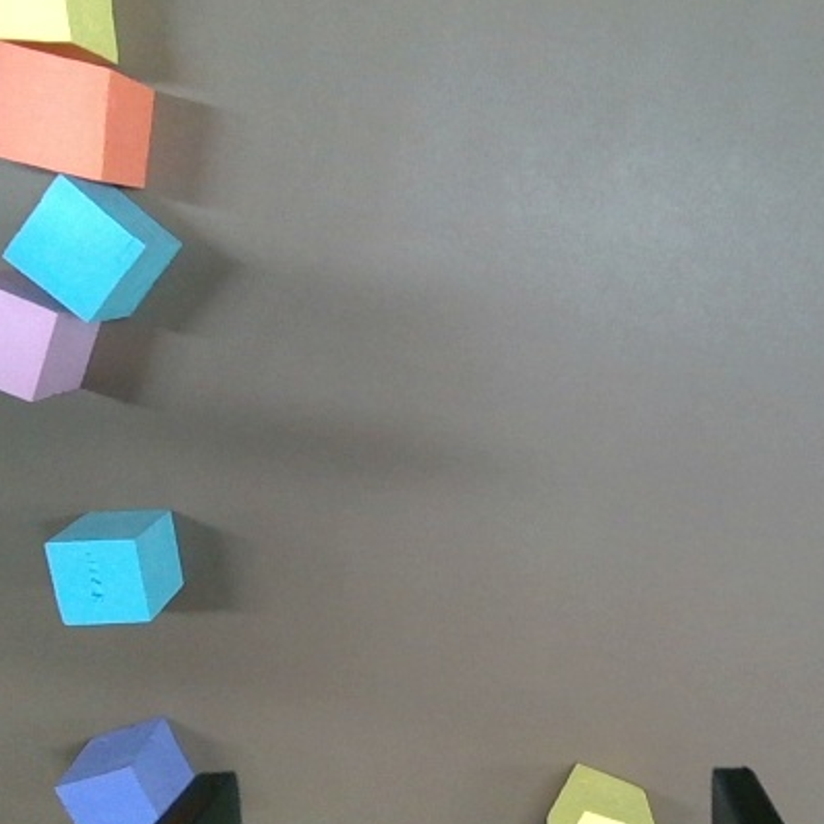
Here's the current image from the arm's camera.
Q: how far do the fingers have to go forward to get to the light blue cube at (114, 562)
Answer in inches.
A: About 13.9 in.
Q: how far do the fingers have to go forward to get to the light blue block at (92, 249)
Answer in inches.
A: About 12.6 in.
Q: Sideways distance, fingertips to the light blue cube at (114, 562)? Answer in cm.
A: My estimate is 25.5 cm left.
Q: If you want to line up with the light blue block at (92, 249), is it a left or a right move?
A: It's left for the light blue block at (92, 249).
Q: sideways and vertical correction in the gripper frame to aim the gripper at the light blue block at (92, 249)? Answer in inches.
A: Go 9.5 in left and 6.5 in up.
